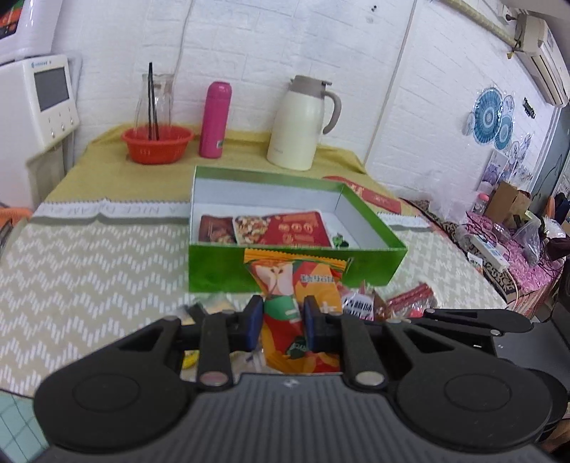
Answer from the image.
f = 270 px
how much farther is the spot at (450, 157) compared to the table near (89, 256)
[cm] 78.7 cm
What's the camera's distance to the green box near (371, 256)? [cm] 32.3 cm
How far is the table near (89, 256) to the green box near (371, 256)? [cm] 36.2 cm
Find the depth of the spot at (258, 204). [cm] 47.2 cm
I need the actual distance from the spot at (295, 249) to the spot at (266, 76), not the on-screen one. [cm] 59.8 cm
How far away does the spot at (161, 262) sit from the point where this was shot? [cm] 30.1 cm
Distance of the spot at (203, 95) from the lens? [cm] 62.2 cm
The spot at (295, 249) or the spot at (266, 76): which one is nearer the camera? The spot at (295, 249)
